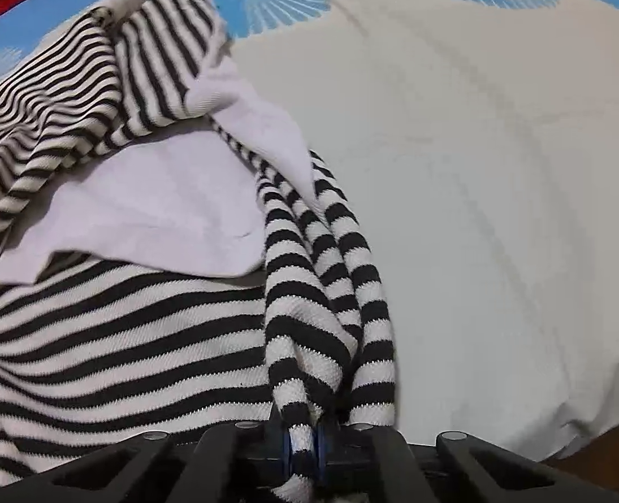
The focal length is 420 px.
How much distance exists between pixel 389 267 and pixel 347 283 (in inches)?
1.47

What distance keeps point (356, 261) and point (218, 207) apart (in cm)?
8.4

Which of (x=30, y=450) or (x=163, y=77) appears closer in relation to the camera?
(x=30, y=450)

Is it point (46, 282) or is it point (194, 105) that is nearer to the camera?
point (46, 282)

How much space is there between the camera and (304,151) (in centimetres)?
21.0

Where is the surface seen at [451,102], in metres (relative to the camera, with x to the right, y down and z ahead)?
(0.095, -0.104, 0.265)

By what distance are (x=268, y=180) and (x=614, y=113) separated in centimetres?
27.9

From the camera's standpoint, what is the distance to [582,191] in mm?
217

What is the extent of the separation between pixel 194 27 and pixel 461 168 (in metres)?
0.24

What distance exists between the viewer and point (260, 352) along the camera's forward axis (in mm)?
164

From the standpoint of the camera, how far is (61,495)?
0.05m

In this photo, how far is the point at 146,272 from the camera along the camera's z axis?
0.601 feet

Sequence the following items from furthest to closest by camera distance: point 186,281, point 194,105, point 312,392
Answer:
point 194,105 → point 186,281 → point 312,392

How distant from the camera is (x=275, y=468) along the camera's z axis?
8.5 centimetres

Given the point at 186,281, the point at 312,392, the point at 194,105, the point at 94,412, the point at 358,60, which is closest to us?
the point at 312,392

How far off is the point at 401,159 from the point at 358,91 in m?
0.07

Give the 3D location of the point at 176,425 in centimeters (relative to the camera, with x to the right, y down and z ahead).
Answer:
(-5.2, 6.6, 14.9)

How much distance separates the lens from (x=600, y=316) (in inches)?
6.83

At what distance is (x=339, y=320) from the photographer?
0.501 ft

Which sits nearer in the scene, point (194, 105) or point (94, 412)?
point (94, 412)

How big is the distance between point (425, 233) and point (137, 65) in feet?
0.85

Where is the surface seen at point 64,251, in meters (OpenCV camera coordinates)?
(-0.125, -0.004, 0.192)

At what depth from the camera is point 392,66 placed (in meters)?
0.29
